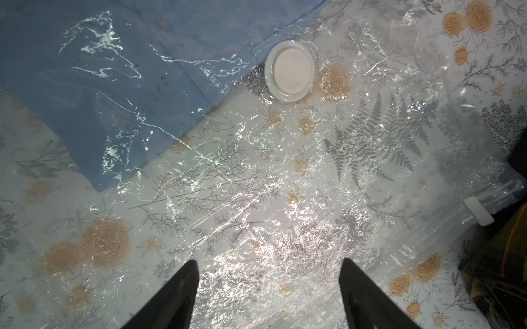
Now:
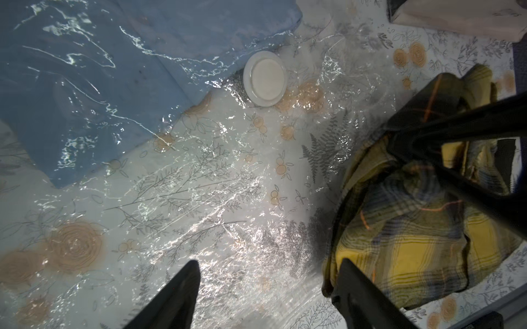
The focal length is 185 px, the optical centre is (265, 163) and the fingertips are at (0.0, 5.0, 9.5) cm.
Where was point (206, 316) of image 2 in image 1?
[232, 319]
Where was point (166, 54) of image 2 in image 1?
[185, 59]
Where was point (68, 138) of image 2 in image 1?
[105, 147]
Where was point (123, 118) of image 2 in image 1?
[151, 125]
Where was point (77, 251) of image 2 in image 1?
[108, 246]
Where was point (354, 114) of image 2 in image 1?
[389, 100]
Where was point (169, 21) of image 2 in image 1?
[187, 22]
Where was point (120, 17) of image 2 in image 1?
[142, 27]
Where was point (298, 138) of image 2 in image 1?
[320, 131]
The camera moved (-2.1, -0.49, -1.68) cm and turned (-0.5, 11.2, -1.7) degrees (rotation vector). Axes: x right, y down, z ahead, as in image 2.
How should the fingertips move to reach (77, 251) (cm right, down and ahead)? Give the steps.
Match in image 1: (108, 246)
Lens distortion: small
Corrected for the turn = (108, 246) rotated by (0.5, -11.2, 1.7) degrees = (30, 256)
Parallax in x = 30 - 77 = -47 px
Pixels from centre = 30 - 265 = -235 px
Depth = (focal length * move right - pixels from centre * move ahead) / parallax = (185 * (-2.1) - (-235) * (-1.68)) / (-47) = (-388.5 - 394.8) / (-47) = -783.3 / (-47) = 16.7 cm
Right of the camera ~ -17.1 cm
Down from the camera ~ 7.5 cm
Offset = (right, down, depth) - fingertips = (-17.1, 7.5, 16.7) - (0.0, 5.0, 9.5) = (-17.1, 2.5, 7.2) cm
Would closing now pinch that exact spot? no
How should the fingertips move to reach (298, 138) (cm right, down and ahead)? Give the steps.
Match in image 1: (320, 131)
Lens distortion: small
Corrected for the turn = (320, 131) rotated by (0.5, -11.2, 1.7) degrees = (283, 132)
Parallax in x = 283 - 298 = -15 px
Pixels from centre = 283 - 265 = 18 px
Depth = (focal length * move right - pixels from centre * move ahead) / parallax = (185 * (-2.1) - 18 * (-1.68)) / (-15) = (-388.5 - (-30.24)) / (-15) = -358.26 / (-15) = 23.9 cm
Right of the camera ~ 4.3 cm
Down from the camera ~ -3.0 cm
Offset = (right, down, depth) - fingertips = (4.3, -3.0, 23.9) - (0.0, 5.0, 9.5) = (4.3, -8.0, 14.4) cm
Would closing now pinch that exact spot? no
